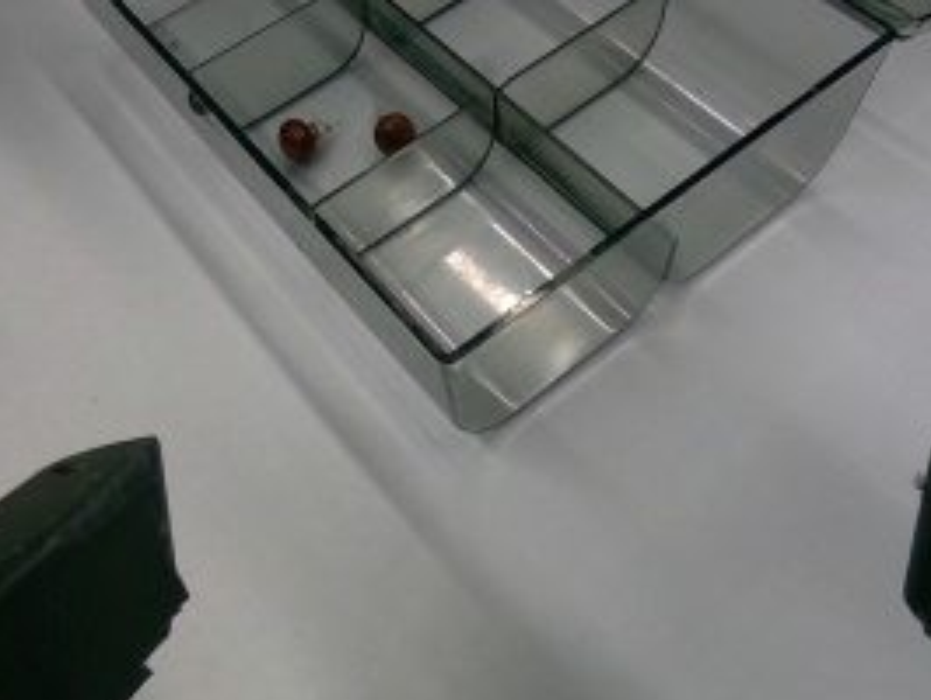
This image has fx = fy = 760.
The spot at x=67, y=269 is 0.0 inches above the table.
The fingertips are 2.2 inches off the table.
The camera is 6.4 inches above the table.
